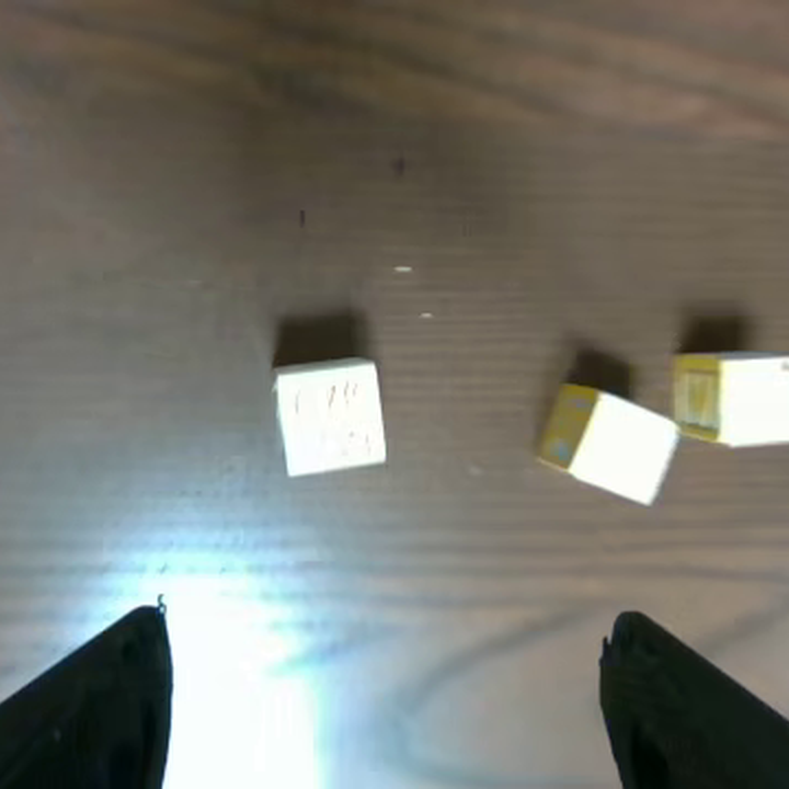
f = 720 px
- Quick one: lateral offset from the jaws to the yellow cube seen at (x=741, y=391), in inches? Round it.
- Right: 5in
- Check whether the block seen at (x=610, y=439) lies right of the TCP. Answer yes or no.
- Yes
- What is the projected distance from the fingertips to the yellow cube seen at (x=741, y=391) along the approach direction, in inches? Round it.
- Around 6in
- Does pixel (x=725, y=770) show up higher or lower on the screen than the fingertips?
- Lower
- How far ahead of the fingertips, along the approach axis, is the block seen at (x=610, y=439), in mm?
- Around 132mm
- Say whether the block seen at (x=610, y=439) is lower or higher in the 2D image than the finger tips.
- Higher
